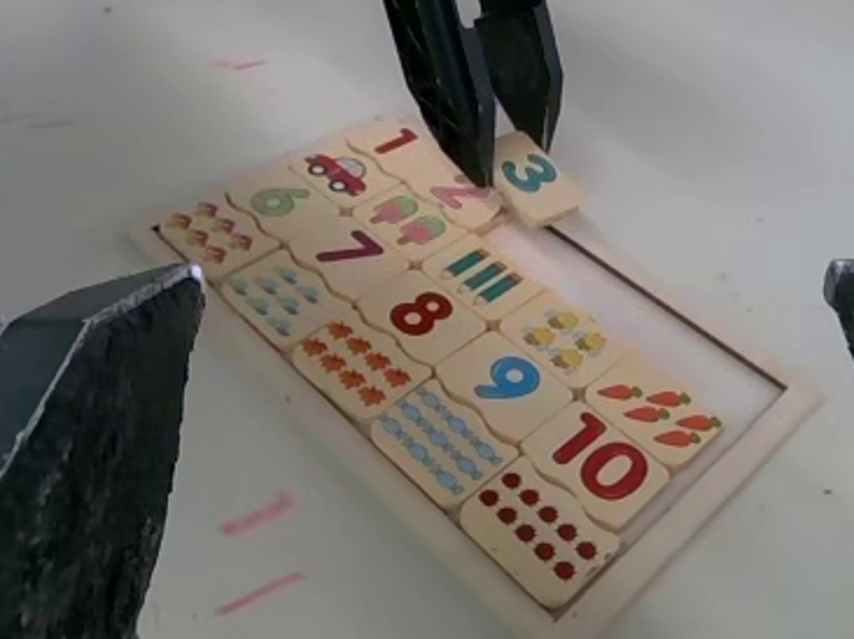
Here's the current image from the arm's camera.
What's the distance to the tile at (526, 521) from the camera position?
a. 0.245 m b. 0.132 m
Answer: a
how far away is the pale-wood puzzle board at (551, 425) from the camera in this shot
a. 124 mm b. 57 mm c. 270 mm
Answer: c
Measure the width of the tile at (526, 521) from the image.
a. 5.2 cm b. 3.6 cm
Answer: b
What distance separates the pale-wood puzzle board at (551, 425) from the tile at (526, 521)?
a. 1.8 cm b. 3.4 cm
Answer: b
